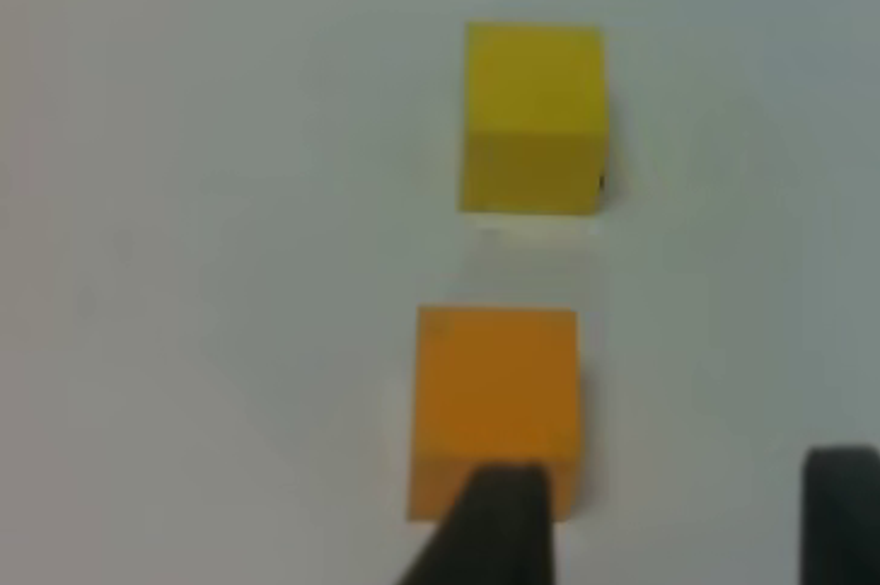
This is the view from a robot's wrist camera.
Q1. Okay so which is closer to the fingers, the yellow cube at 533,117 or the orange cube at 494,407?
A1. The orange cube.

